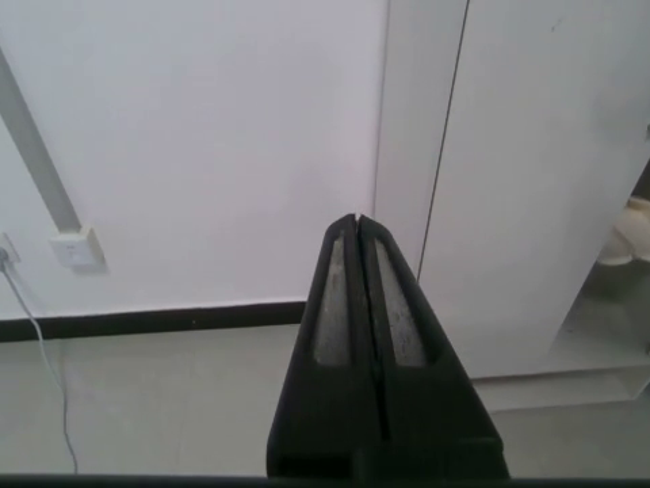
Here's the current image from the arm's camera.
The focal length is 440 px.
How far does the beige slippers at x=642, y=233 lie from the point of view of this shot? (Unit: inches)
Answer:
Approximately 28.8 in
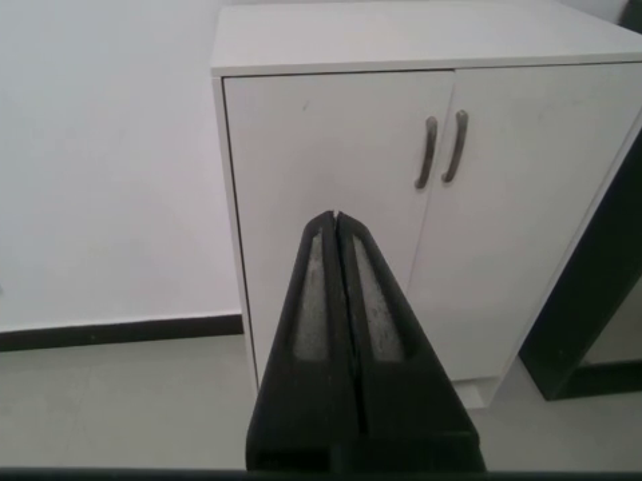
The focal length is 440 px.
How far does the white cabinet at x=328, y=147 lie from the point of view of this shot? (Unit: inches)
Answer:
Approximately 19.1 in
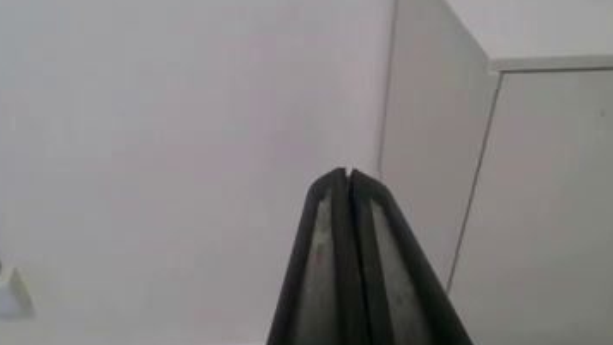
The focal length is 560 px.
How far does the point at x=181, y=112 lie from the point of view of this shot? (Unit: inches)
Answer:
Approximately 27.0 in
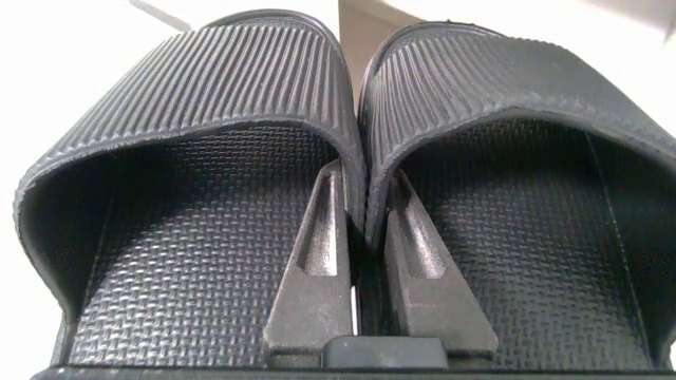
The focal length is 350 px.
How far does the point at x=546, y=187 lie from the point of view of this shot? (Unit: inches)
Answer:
Approximately 6.5 in
